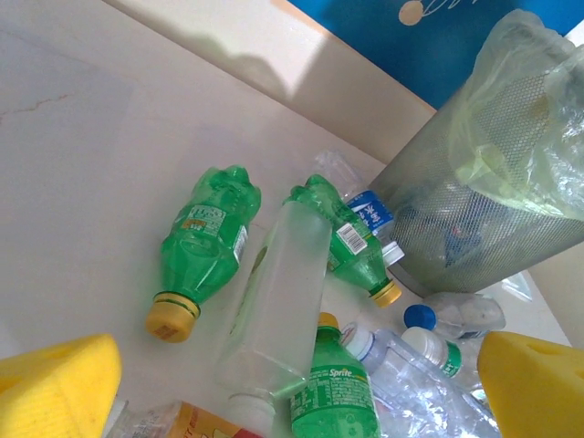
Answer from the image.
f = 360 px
- Scanning the image column by column from right to left, which do you reach first, the blue cap near (x=418, y=315) or the green bottle near (x=203, y=245)?
- the blue cap
- If the green bottle near (x=203, y=245) and the Sprite bottle near (x=356, y=255) swapped places, which way would the Sprite bottle near (x=356, y=255) have to move across the image, right or left?
- left
- Tap the blue cap near (x=418, y=315) on its right side, camera view. Does the blue cap near (x=418, y=315) end up closer or farther, relative to the yellow cap near (x=173, y=315)?
- closer
- In a nearest-first ordering of the green bottle near (x=203, y=245) and the blue cap near (x=418, y=315) by distance from the camera, would placing the blue cap near (x=418, y=315) second be wrong or correct?
- correct
- If the yellow cap near (x=173, y=315) slid into the Sprite bottle near (x=356, y=255), which way would the Sprite bottle near (x=356, y=255) get knocked from the camera's view, right or left?
- right
